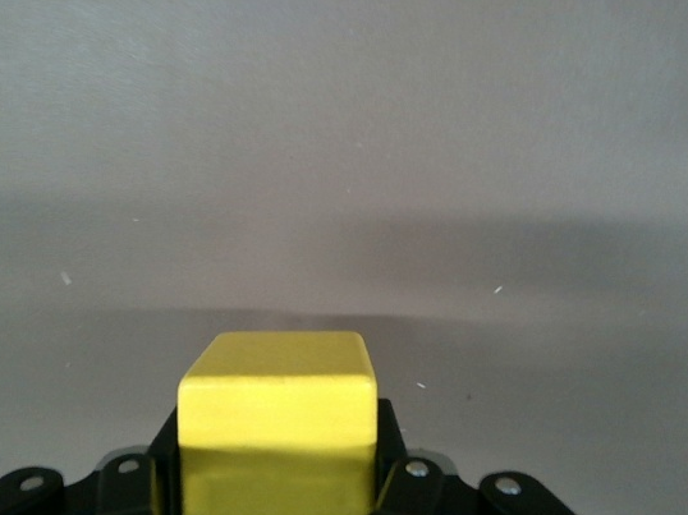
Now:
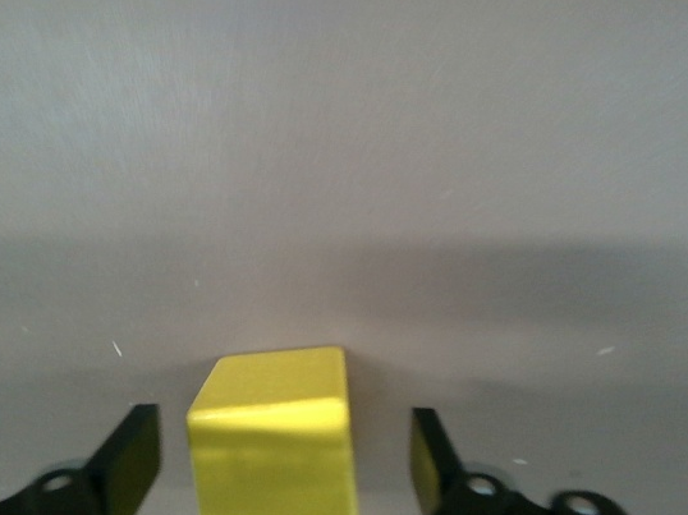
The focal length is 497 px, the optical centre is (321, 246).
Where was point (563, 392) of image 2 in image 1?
[455, 328]
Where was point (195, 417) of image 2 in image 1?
moved
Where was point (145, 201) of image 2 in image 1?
[91, 148]
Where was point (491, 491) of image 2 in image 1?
on the gripper
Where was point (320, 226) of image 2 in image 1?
[245, 176]
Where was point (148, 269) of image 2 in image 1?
[95, 209]
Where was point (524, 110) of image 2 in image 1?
[427, 77]
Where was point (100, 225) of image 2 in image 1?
[51, 169]
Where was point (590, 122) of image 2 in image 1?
[485, 89]
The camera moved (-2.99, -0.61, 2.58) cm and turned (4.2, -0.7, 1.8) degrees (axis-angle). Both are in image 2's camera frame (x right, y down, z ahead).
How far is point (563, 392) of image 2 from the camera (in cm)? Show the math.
In image 1: (455, 328)
Lens distortion: small
Without the rotation = (455, 328) rotated by (-4.2, 0.7, -1.8) degrees = (467, 362)
Parallax in x = 467 − 563 = -96 px
Pixels from centre = 467 − 321 = 146 px
Depth = (focal length × move right − pixels from centre × move ahead) / parallax = (497 × (-2.99) − 146 × 2.58) / (-96) = (-1486.03 − 376.68) / (-96) = -1862.71 / (-96) = 19.4 cm
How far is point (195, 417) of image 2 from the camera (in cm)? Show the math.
In image 1: it moved, so can't triangulate
Estimated depth ≈ 14.4 cm
